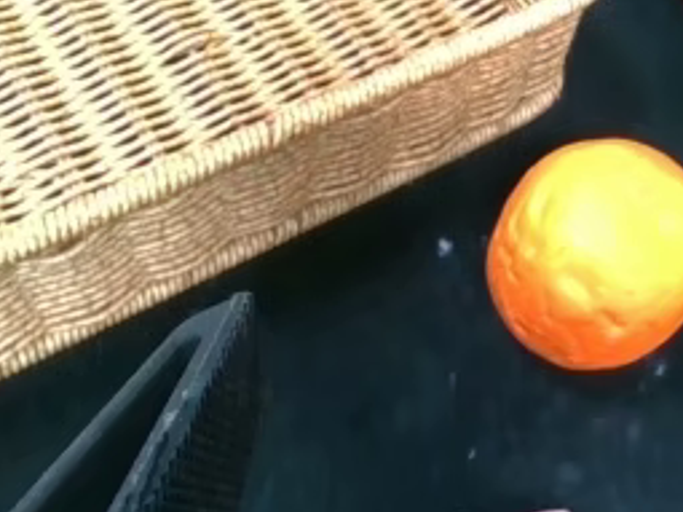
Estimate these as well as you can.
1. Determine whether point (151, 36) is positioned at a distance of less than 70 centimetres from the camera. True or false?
True.
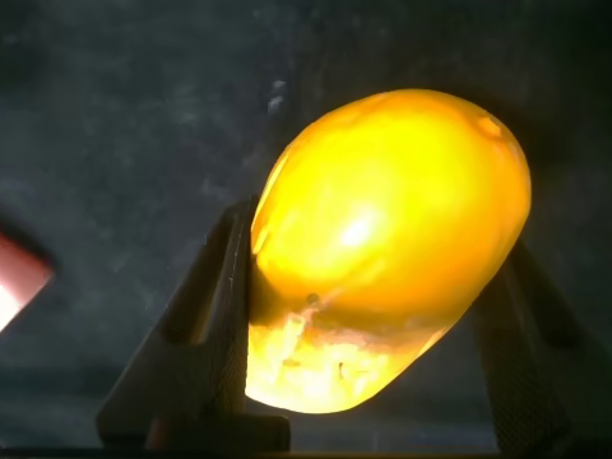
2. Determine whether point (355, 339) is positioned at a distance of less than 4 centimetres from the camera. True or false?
False.
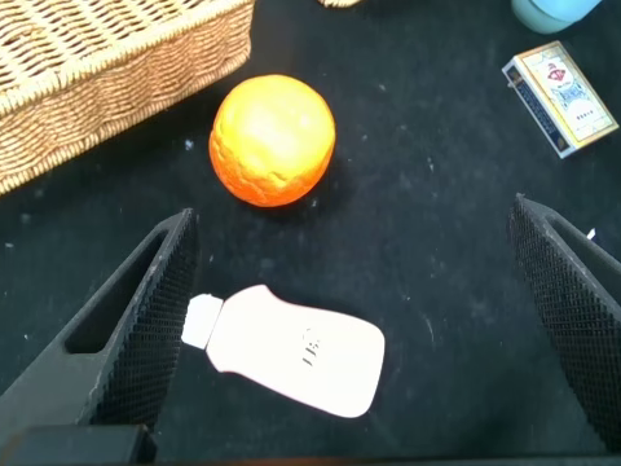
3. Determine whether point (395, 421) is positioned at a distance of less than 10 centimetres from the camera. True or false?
False.
